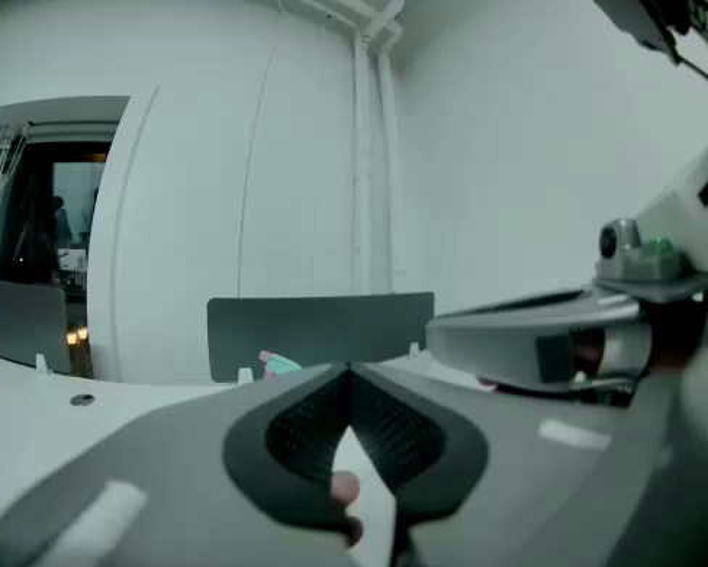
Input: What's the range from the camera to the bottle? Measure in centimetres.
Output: approx. 30.2 centimetres
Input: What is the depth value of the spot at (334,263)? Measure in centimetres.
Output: approx. 94.9 centimetres
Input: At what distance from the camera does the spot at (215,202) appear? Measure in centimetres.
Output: approx. 66.8 centimetres
